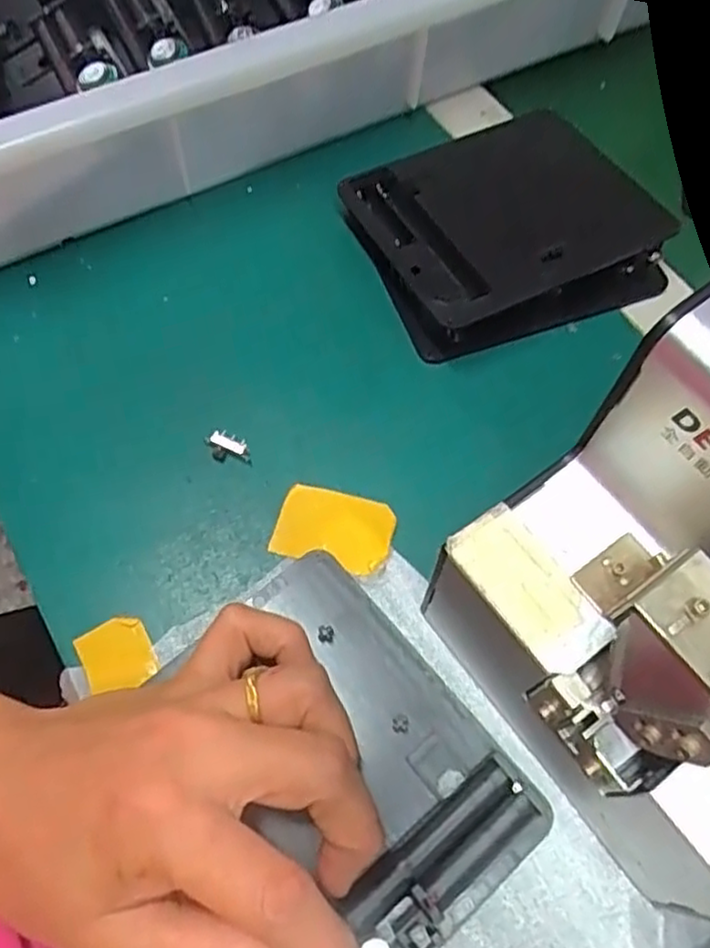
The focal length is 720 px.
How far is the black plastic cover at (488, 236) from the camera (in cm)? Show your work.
Opposite edges: (399, 314), (676, 216)
Physical span ≈ 14.2 cm
Apparent span = √((676 − 399)² + (314 − 216)²) = 294 px
Depth = focal length × physical span / apparent span = 720 × 14.2 / 294 = 34.8 cm
